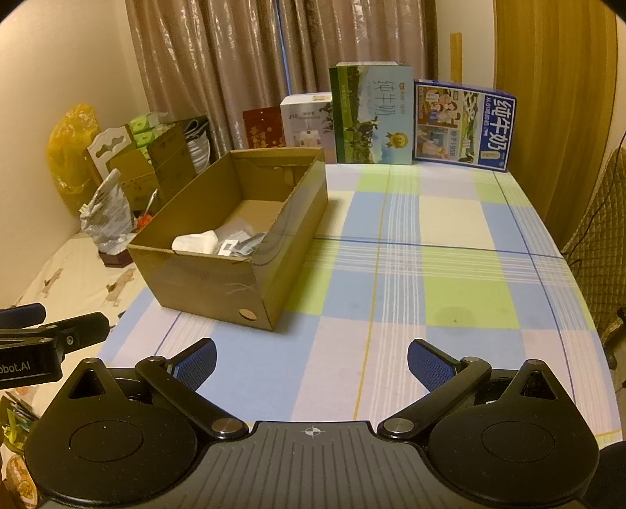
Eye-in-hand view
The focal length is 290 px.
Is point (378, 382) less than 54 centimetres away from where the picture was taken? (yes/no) yes
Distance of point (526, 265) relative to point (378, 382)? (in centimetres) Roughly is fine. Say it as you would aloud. thirty-five centimetres
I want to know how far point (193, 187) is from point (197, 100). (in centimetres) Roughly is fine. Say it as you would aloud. one hundred fifty-one centimetres
